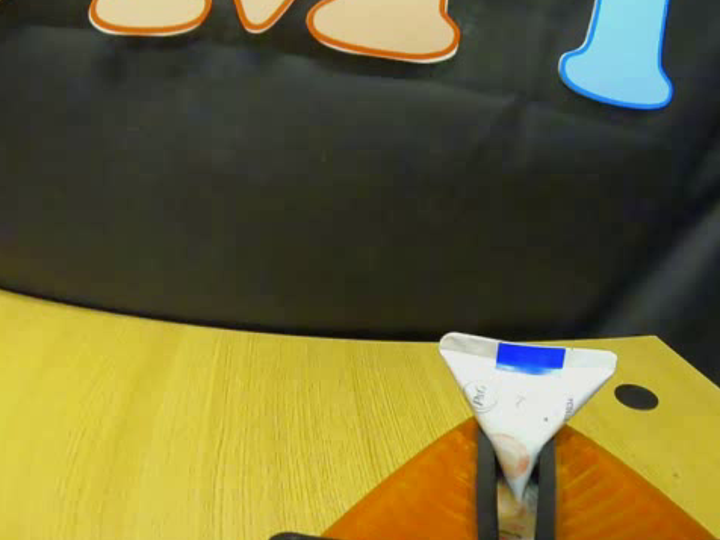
Prompt: How far does point (563, 14) lie from the point of view of this shot? Measure in metres. Tell me briefly.
Response: That's 0.390 m.

Prompt: Can you estimate how far point (681, 433) is from the toothpaste at (527, 392)? Measure in metres. Tell me briefly.
Response: Around 0.430 m, point to point.

Prompt: Where along the depth axis is the toothpaste at (527, 392), counting from the camera? Measure in metres. Tell me briefly.
Response: Estimated at 0.127 m.

Prompt: how far away is point (681, 433) from the camera in this shot
Measure in metres. Tell me briefly.
Response: About 0.407 m.

Prompt: Report the depth value at point (378, 460). Measure in metres. Tell me briefly.
Response: Depth: 0.384 m.

Prompt: So is point (480, 148) further from the camera than 0.65 m, would you say? True or false?
Response: False.

Prompt: What depth would a depth sensor at the camera report for point (271, 44)? Measure in metres. Tell me briefly.
Response: I'd say 0.388 m.

Prompt: distance from point (563, 14) to point (605, 14)? Measure in metres. Tell me briefly.
Response: They're about 0.052 m apart.

